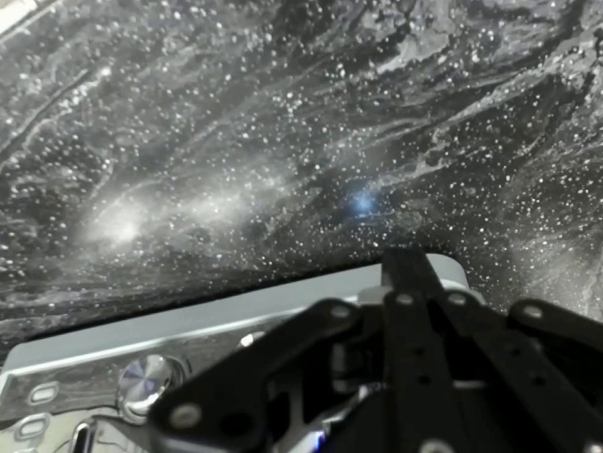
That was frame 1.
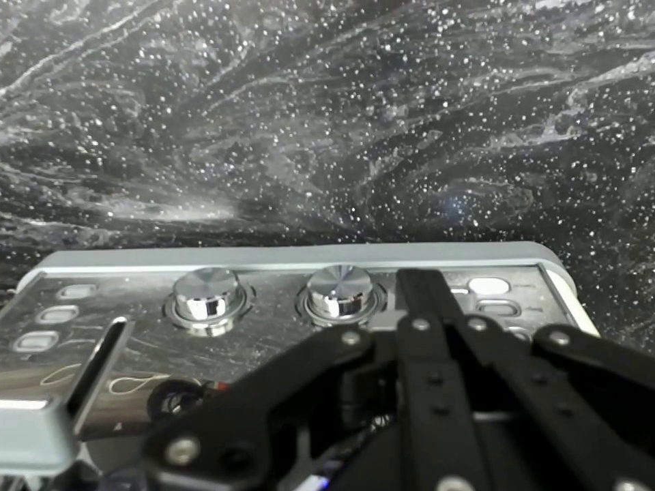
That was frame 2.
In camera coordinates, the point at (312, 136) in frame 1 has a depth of 8 in.
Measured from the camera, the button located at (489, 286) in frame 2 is 8 in away.
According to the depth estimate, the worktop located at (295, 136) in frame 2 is 9 in from the camera.
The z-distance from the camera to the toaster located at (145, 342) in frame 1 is 10 in.
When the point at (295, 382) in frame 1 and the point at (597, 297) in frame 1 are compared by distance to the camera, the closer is the point at (295, 382) in frame 1.
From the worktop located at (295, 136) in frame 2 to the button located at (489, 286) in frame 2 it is 4 in.
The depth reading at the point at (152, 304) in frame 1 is 11 in.
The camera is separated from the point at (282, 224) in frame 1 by 9 in.
